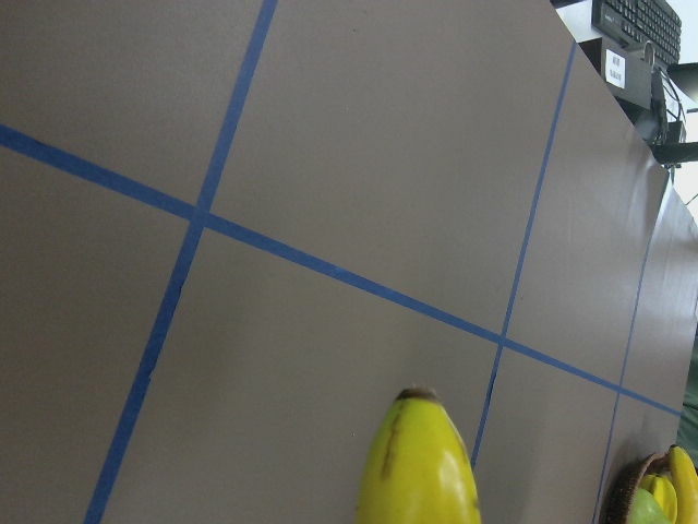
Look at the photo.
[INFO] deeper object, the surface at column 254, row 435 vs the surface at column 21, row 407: The surface at column 254, row 435.
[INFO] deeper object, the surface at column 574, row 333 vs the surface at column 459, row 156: The surface at column 574, row 333.
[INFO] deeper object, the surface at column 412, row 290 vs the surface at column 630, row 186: The surface at column 630, row 186.
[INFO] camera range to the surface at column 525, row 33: 56.6 cm.
